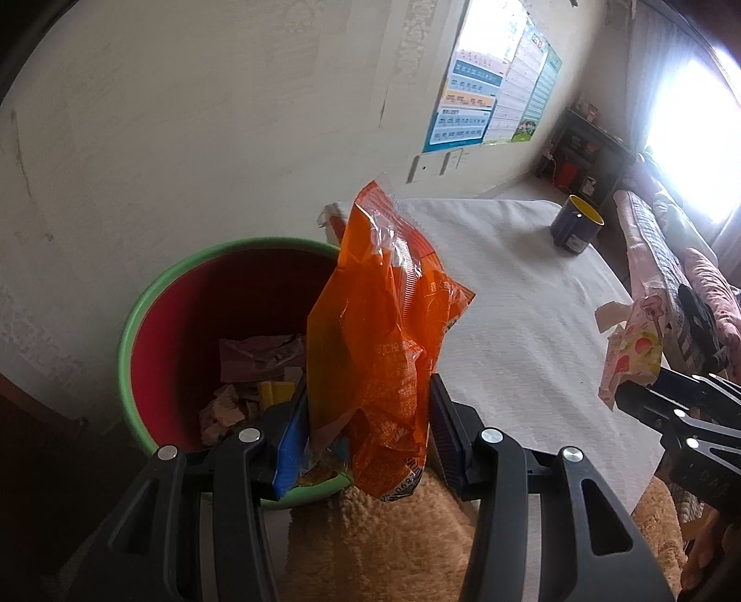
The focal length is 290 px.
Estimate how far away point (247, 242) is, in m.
0.262
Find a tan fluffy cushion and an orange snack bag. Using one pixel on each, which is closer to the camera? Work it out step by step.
Tan fluffy cushion: pixel (384, 547), depth ≈ 12.7 cm
Orange snack bag: pixel (384, 334), depth ≈ 9.3 cm
Compare the depths: 9.3 < 12.7
Closer: orange snack bag
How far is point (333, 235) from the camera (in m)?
0.340
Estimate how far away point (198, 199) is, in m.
0.328
